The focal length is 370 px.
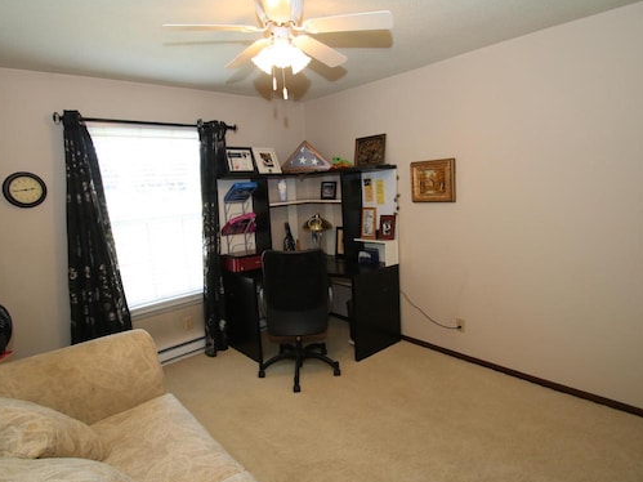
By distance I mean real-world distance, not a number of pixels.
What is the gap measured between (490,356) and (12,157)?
3.71 m

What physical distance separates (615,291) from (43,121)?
12.8ft

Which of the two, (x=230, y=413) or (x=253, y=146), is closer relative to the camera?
(x=230, y=413)

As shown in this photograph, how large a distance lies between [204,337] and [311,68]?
254cm

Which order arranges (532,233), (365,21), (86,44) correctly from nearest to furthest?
1. (365,21)
2. (86,44)
3. (532,233)

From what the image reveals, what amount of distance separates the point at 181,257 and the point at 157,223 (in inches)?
14.3

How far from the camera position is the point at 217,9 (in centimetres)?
181

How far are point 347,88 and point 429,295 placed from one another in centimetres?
208

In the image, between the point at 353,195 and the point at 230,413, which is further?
the point at 353,195

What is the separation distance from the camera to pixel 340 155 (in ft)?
12.3

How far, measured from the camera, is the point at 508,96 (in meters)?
2.52

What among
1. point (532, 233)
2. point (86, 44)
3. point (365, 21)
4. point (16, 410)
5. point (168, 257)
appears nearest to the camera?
point (16, 410)

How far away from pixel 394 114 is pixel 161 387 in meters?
2.71

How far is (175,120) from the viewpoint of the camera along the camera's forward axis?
318 centimetres

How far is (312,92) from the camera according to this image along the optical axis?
3.61 metres

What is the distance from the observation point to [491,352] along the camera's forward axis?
2.86 meters

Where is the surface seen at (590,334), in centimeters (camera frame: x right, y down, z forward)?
(171, 59, 236)

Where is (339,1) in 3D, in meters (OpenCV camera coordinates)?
(0.09, -1.16, 1.79)

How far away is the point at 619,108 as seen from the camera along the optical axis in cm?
211

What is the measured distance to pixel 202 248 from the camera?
3.31 meters

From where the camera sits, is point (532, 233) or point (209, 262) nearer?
point (532, 233)

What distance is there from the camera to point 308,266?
2.65 metres

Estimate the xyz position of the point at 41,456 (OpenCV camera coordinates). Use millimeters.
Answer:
(-857, 661, 1118)
